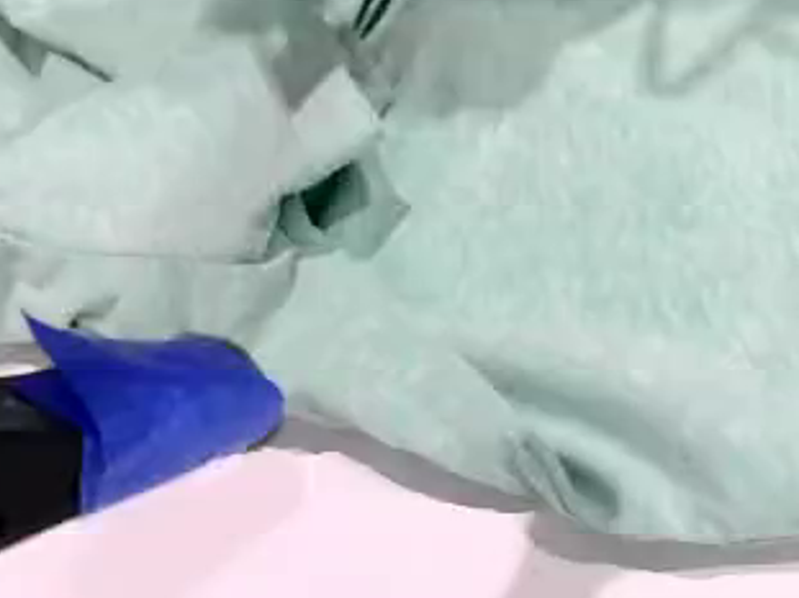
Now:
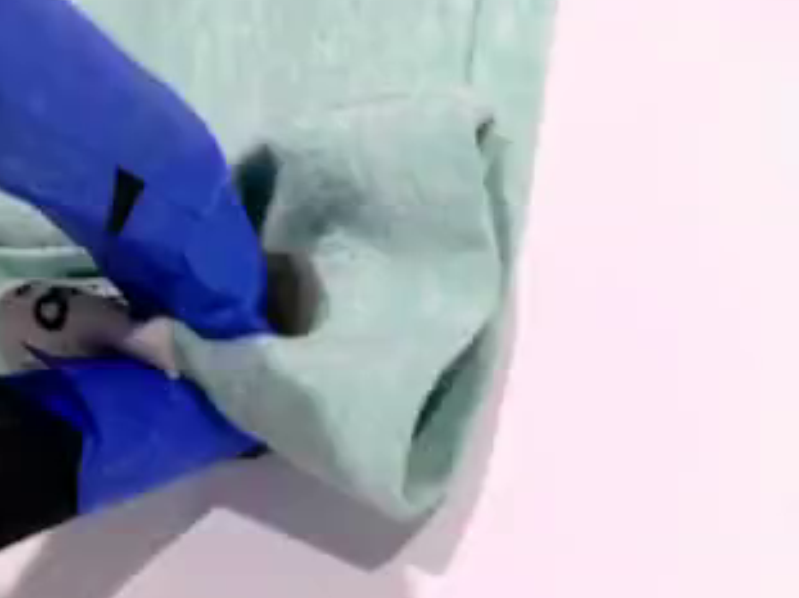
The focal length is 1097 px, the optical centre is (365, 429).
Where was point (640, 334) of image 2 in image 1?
out of view
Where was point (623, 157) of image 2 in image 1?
out of view
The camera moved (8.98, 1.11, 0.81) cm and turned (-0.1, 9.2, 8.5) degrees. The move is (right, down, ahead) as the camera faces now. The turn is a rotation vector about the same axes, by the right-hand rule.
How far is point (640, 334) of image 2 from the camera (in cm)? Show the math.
Match in image 1: out of view, so can't triangulate
Estimated depth ≈ 11.3 cm
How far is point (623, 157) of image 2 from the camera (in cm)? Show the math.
Match in image 1: out of view, so can't triangulate
Estimated depth ≈ 12.0 cm
